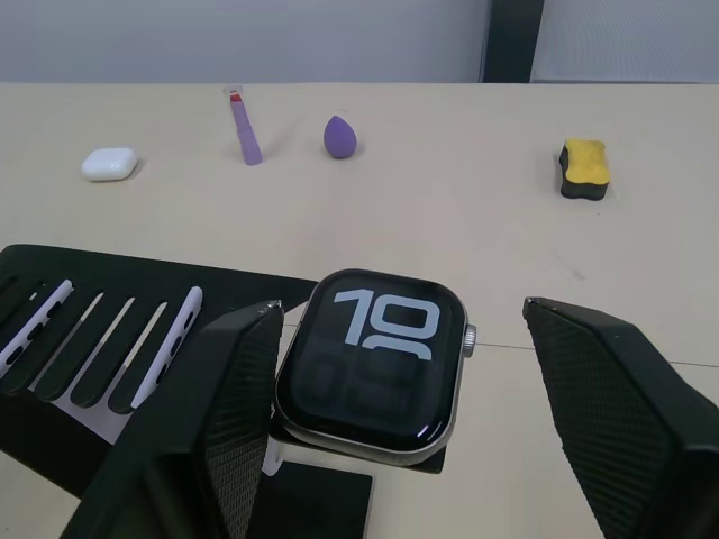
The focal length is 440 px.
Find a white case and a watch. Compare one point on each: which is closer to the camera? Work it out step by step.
White case: at (108, 165), depth ≈ 48.5 cm
Watch: at (373, 362), depth ≈ 9.3 cm
Compare the depths: 9.3 < 48.5
Answer: watch
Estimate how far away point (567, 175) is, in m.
0.403
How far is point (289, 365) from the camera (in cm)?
9.4
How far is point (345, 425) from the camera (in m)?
0.084
